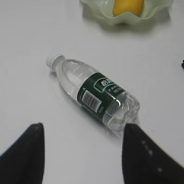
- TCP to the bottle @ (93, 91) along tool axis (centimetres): 24.9
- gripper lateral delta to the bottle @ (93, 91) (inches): right 0.8
